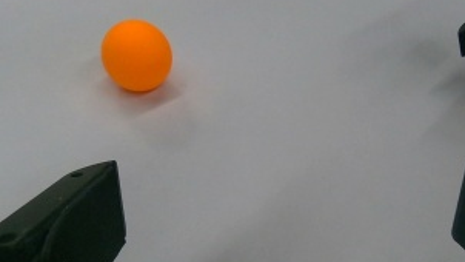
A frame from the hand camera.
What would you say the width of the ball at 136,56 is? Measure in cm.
3.8 cm

